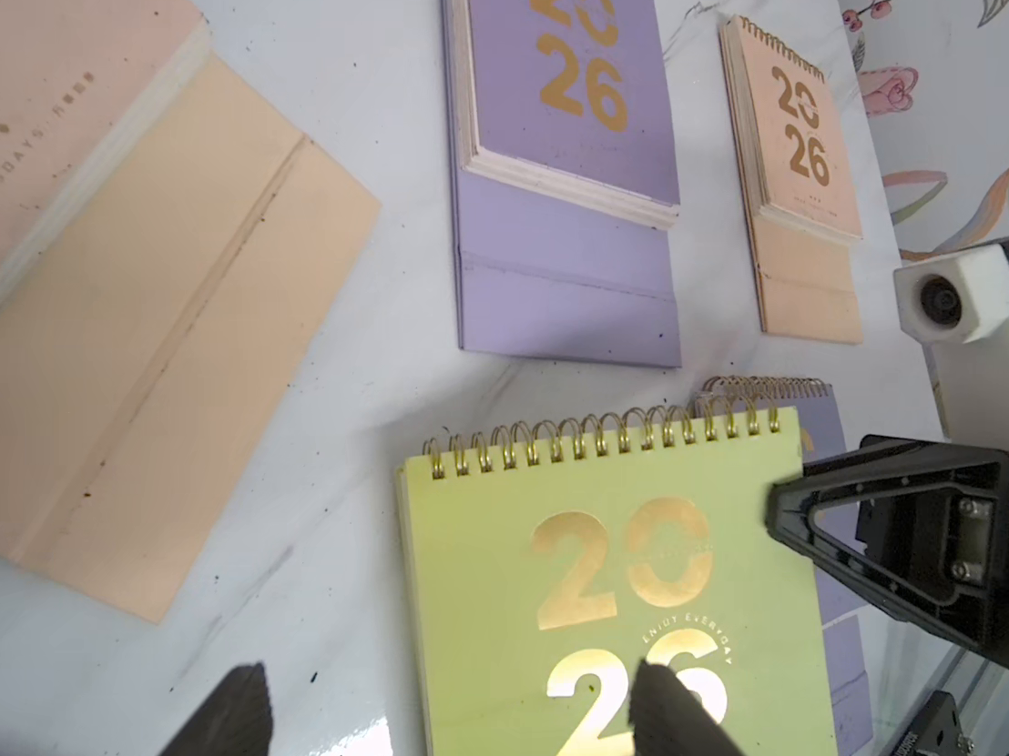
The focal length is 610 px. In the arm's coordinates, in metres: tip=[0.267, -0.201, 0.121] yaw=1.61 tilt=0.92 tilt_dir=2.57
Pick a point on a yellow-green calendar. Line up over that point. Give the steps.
Yellow-green calendar: pixel (592, 554)
Where the gripper would land: (230, 618)
Gap right in the image ≈ 0.109 m
Gap up in the image ≈ 0.015 m
Image right, in the arm's axes = (cos(yaw), sin(yaw)) = (cos(1.61), sin(1.61)) = (-0.039, 0.999)
Image up, in the arm's axes = (-sin(yaw), cos(yaw)) = (-0.999, -0.039)
Move = gap right * image right + gap up * image up = 0.109 * (-0.039, 0.999) + 0.015 * (-0.999, -0.039) = (-0.019, 0.108) m
Target = tip + move = (0.267, -0.201) + (-0.019, 0.108) = (0.248, -0.093) m
Length of the move = sqrt((-0.019)^2 + 0.108^2) = 0.110 m
Lined up before the move (within 0.02 m)? 0.110 >= 0.02, so no
